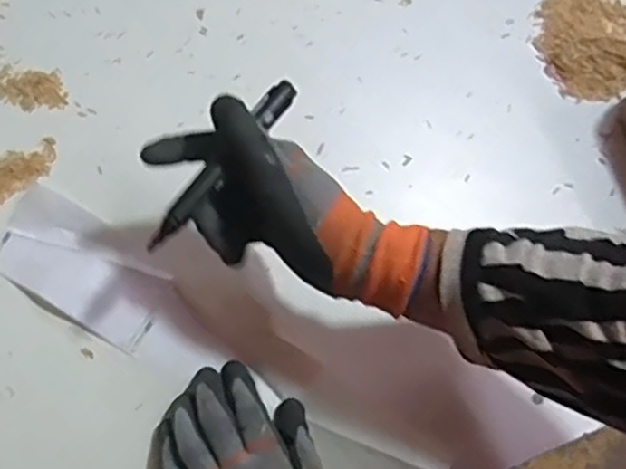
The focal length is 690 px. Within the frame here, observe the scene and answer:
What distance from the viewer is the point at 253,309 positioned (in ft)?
1.648

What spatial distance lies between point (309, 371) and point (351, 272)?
0.422ft

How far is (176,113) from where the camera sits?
55.0 centimetres

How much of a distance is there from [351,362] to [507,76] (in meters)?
0.273

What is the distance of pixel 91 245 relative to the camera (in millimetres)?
506

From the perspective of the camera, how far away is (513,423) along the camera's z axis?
52.5 centimetres

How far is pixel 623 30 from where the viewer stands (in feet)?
2.060

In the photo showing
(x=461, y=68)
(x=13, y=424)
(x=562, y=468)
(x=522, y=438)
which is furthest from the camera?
(x=562, y=468)

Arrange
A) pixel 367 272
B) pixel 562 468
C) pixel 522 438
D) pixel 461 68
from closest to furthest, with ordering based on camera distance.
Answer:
pixel 367 272
pixel 522 438
pixel 461 68
pixel 562 468

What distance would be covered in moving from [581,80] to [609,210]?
111 mm

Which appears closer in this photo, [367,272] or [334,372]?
[367,272]

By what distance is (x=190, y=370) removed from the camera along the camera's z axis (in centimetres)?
49.9

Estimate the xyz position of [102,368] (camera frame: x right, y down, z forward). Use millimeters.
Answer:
(-158, 100, 492)

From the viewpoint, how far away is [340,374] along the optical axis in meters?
0.499

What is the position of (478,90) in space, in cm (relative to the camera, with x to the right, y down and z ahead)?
(13.0, -11.5, 59.3)

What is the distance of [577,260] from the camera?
380mm

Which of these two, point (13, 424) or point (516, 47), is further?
point (516, 47)

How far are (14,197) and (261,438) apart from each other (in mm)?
263

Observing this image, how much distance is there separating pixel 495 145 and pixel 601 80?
0.105 meters

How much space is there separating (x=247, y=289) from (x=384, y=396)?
12.5 cm

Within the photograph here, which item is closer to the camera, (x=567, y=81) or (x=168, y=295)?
(x=168, y=295)

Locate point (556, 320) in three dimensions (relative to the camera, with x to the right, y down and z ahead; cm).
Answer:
(12.2, 4.5, 37.3)

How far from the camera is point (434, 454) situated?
0.477 metres
